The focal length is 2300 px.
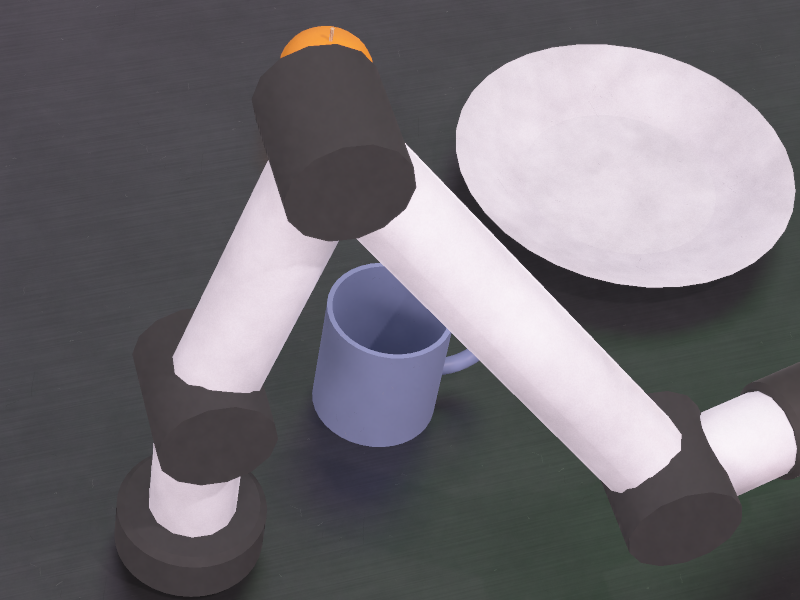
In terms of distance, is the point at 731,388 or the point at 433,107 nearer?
the point at 731,388

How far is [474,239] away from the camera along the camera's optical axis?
3.569ft

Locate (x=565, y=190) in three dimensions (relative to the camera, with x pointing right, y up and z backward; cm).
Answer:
(10.8, 7.1, -149.2)

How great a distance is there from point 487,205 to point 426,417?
0.564 ft

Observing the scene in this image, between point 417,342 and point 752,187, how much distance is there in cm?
28.3

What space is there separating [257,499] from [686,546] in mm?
235

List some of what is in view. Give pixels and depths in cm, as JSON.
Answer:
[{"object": "mug", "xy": [374, 381], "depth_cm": 129.0}]

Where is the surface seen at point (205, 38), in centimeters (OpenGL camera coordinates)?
(-13.1, 17.6, -155.0)

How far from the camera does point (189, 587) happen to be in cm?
123.4

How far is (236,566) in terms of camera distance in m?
1.24

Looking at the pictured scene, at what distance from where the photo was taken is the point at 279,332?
1.12 metres

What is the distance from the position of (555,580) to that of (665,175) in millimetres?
342

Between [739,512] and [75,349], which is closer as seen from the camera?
[739,512]

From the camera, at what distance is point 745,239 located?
1466 mm

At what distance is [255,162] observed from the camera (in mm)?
1476

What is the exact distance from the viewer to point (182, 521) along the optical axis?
1220 mm

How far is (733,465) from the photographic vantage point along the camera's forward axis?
119.5cm

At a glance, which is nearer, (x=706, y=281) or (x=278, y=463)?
(x=278, y=463)
